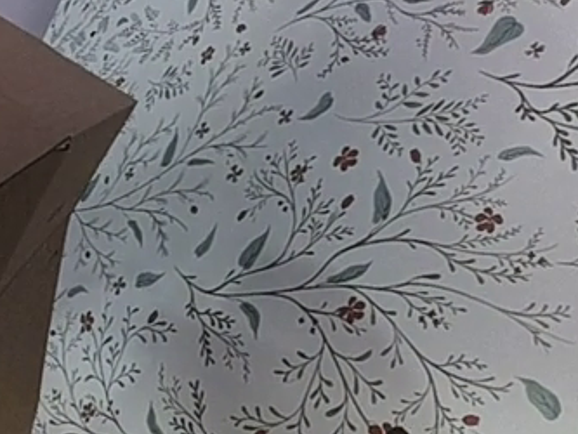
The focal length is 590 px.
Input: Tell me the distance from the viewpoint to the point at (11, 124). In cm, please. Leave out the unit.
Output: 12.2
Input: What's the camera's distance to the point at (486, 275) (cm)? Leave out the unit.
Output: 28.7
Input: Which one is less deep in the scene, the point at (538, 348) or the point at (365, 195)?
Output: point at (538, 348)
